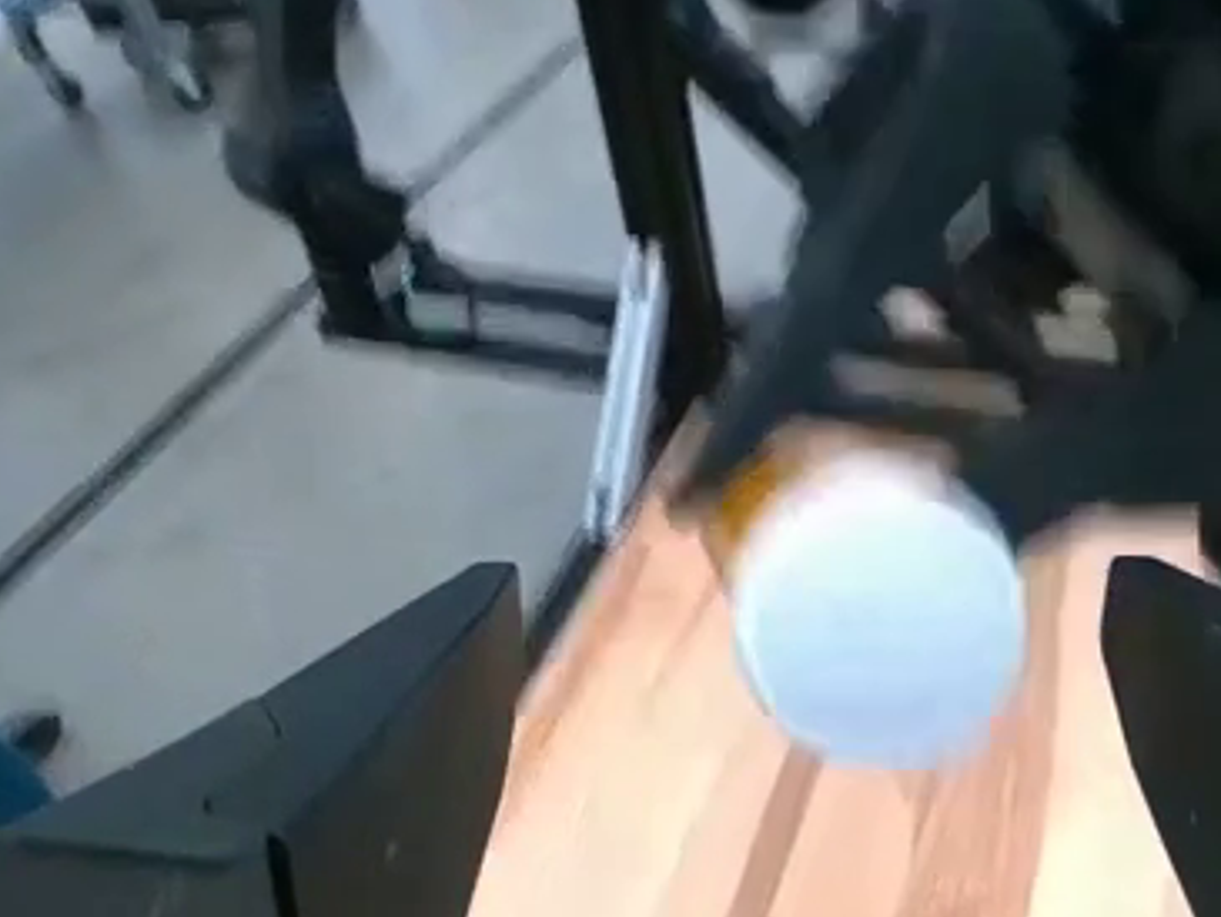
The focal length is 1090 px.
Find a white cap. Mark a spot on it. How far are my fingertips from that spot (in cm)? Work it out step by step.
Where the fingertips would meet: at (794, 600), depth ≈ 10.9 cm
White cap: at (874, 587), depth ≈ 10.2 cm
Ahead = object depth - fingertip depth = 10.2 - 10.9 = -0.7 cm
Right of the fingertips ≈ 0.7 cm
Down from the fingertips ≈ -0.2 cm
Straight-line distance = sqrt(ahead^2 + right^2 + down^2) = sqrt((-0.7)^2 + 0.7^2 + (-0.2)^2) = 1.0 cm
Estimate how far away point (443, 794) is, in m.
0.091
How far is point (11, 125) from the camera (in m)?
3.112
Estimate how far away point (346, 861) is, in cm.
7.4
